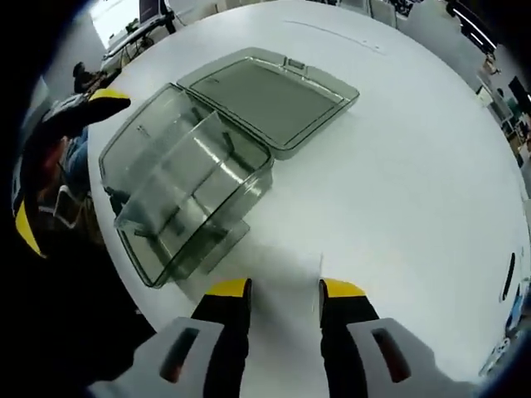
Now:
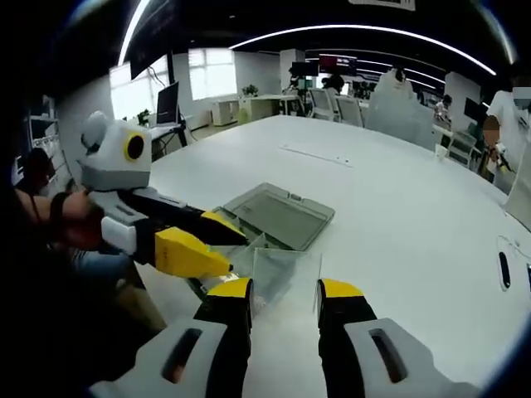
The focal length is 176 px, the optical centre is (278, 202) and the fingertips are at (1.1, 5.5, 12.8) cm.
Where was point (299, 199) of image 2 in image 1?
[302, 67]
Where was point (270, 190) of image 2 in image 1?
[258, 55]
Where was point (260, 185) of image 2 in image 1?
[244, 49]
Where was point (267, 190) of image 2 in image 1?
[253, 55]
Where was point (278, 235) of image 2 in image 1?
[253, 121]
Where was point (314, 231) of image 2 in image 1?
[316, 119]
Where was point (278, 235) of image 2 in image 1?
[253, 119]
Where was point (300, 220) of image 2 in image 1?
[299, 99]
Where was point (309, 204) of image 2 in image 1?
[318, 76]
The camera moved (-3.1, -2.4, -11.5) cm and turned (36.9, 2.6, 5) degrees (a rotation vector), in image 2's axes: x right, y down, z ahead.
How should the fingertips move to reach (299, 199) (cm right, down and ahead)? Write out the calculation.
Same point in image 1: (302, 67)
Lens distortion: large, but it has little effect on this depth
Corrected for the turn = (302, 67) rotated by (-36.9, -2.6, -5) degrees = (285, 199)
Parallax in x = 285 − 299 = -14 px
Pixels from centre = 285 − 278 = 7 px
Depth = (focal length × move right − pixels from centre × move ahead) ÷ parallax = (176 × (-3.1) − 7 × (-11.5)) ÷ (-14) = (-545.6 − (-80.5)) ÷ (-14) = -465.1 ÷ (-14) = 33.2 cm
Right of the camera = (x − centre x) × depth ÷ focal length = (299 − 278) × 33.2 ÷ 176 = 4.0 cm
Down from the camera = (y − centre y) × depth ÷ focal length = (199 − 202) × 33.2 ÷ 176 = -0.6 cm
From the fingertips = (right, down, depth) − fingertips = (4.0, -0.6, 33.2) − (1.1, 5.5, 12.8) = (2.9, -6.1, 20.4) cm
Is that point where the fingertips would close? no
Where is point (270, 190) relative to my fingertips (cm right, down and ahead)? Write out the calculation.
Same point in image 1: (258, 55)
Lens distortion: too large to triangulate
Estimated depth ≈ 36.4 cm
Right of the camera = (x − centre x) × depth ÷ focal length = (270 − 278) × 36.4 ÷ 176 = -1.7 cm
Down from the camera = (y − centre y) × depth ÷ focal length = (190 − 202) × 36.4 ÷ 176 = -2.5 cm
From the fingertips = (right, down, depth) − fingertips = (-1.7, -2.5, 36.4) − (1.1, 5.5, 12.8) = (-2.8, -8.0, 23.6) cm
Is that point where the fingertips would close? no
